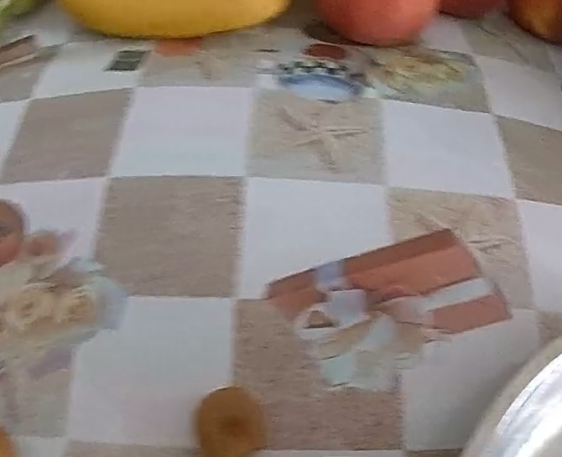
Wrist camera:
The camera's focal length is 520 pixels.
For this image, determine the depth of the surface at (236, 159).
Options: 39.3 cm | 25.1 cm
Answer:
25.1 cm
Tell me the depth offset from the surface at (299, 277) to the surface at (535, 5).
Options: 10.1 cm | 5.6 cm
Answer:
10.1 cm
I want the depth gap: how far behind the surface at (132, 327) is the surface at (101, 153)?
Options: 1.9 cm | 3.0 cm | 4.9 cm | 7.8 cm
Answer:
4.9 cm
Distance between the surface at (101, 153) and the surface at (236, 159) please
Options: 60.5 cm | 29.5 cm | 14.4 cm | 7.0 cm
Answer:
7.0 cm
From the camera's point of view, is the surface at (227, 43) more than 10 cm away?
Options: No | Yes
Answer:
Yes
What depth does the camera see the surface at (111, 243) at?
Options: 57.6 cm | 22.5 cm | 92.0 cm | 36.0 cm
Answer:
22.5 cm
